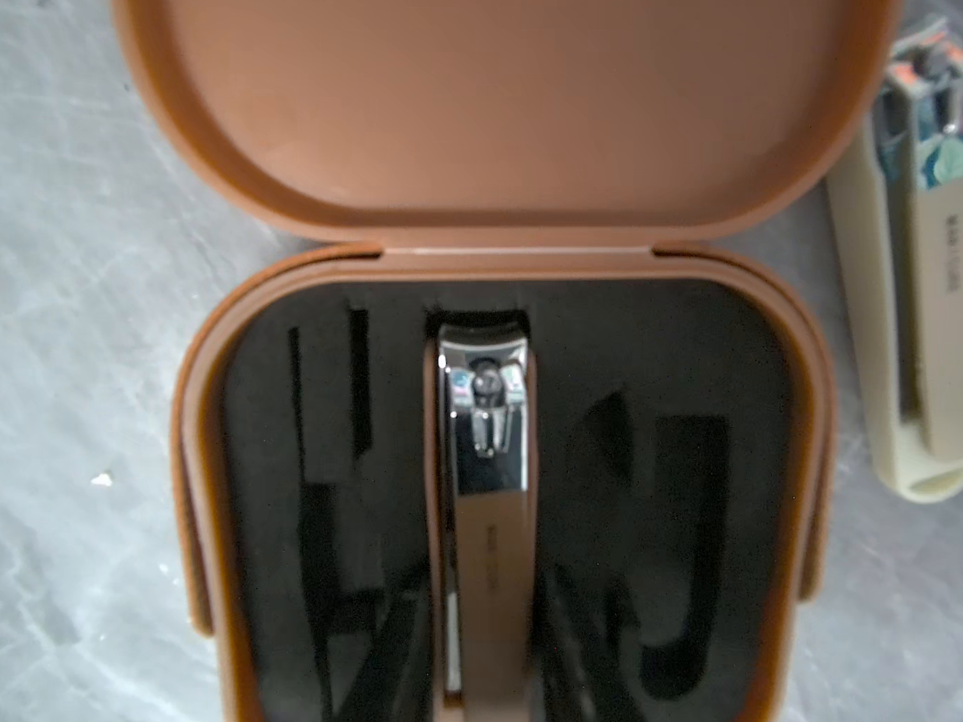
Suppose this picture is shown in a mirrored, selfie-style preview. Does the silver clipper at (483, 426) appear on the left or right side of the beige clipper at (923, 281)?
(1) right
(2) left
1
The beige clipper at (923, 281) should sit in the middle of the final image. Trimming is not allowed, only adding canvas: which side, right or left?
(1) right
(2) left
1
